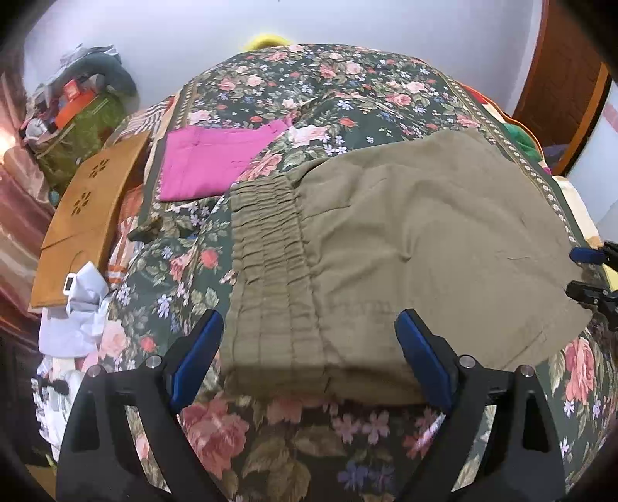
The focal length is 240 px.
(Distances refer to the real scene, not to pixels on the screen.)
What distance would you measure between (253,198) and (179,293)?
0.12m

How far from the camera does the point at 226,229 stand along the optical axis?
0.22 m

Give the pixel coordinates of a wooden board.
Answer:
[89, 216]

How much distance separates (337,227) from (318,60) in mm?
610

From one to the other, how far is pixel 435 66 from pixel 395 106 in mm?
1440

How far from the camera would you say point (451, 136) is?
0.915 ft

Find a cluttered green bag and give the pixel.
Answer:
[77, 131]

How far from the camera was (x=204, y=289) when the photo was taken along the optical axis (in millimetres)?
179

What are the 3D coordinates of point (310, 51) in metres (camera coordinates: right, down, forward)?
(0.001, -0.570, 0.511)

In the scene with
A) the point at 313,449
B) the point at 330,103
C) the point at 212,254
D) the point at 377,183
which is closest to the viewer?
the point at 313,449

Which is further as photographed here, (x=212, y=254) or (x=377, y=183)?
(x=212, y=254)

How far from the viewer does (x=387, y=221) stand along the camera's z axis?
6.05 inches

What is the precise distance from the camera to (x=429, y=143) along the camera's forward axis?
0.855ft

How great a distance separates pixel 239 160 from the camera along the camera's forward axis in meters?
0.36

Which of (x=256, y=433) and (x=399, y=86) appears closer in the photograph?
(x=256, y=433)

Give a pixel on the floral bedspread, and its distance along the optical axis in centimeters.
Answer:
(316, 89), 48.5 centimeters

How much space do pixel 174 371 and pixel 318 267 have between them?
9.5 centimetres

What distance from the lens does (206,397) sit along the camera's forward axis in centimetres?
12.3

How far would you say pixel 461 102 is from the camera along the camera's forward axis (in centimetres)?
37.6

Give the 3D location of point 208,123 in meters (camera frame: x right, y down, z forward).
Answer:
(-0.208, -0.256, 0.405)
